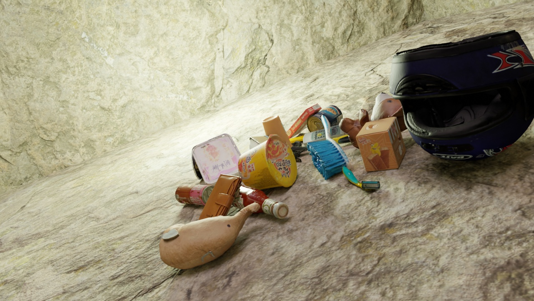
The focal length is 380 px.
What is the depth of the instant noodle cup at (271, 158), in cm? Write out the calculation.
Edges: (238, 162), (296, 162)
Physical size ≈ 15.5 cm
Size in pixels = 296 - 238 = 58 px
Depth = focal length × physical size / size in pixels = 380 × 15.5 / 58 = 101.6 cm
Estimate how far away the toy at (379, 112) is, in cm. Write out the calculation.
Edges: (340, 129), (401, 105)
Physical size ≈ 16.9 cm
Size in pixels = √((401 - 340)² + (129 - 105)²) = 66 px
Depth = focal length × physical size / size in pixels = 380 × 16.9 / 66 = 97.3 cm
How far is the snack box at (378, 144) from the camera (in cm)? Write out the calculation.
Edges: (375, 120), (387, 169)
Physical size ≈ 12.0 cm
Size in pixels = √((387 - 375)² + (169 - 120)²) = 50 px
Depth = focal length × physical size / size in pixels = 380 × 12.0 / 50 = 91.2 cm
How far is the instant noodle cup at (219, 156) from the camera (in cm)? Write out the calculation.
Edges: (194, 169), (239, 150)
Physical size ≈ 15.6 cm
Size in pixels = √((239 - 194)² + (169 - 150)²) = 49 px
Depth = focal length × physical size / size in pixels = 380 × 15.6 / 49 = 121.0 cm
